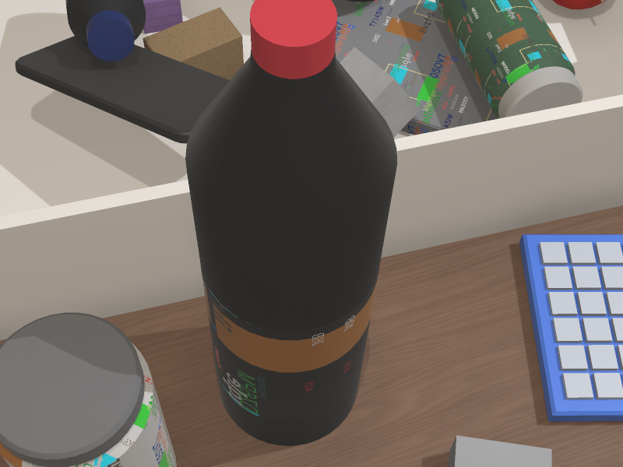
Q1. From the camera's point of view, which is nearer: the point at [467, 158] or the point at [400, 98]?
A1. point at [467, 158]

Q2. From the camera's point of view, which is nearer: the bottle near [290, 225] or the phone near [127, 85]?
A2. bottle

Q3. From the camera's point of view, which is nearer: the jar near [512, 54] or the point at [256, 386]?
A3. point at [256, 386]

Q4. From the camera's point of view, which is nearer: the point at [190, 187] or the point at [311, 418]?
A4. point at [190, 187]

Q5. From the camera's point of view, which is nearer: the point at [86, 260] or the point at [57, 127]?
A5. point at [86, 260]

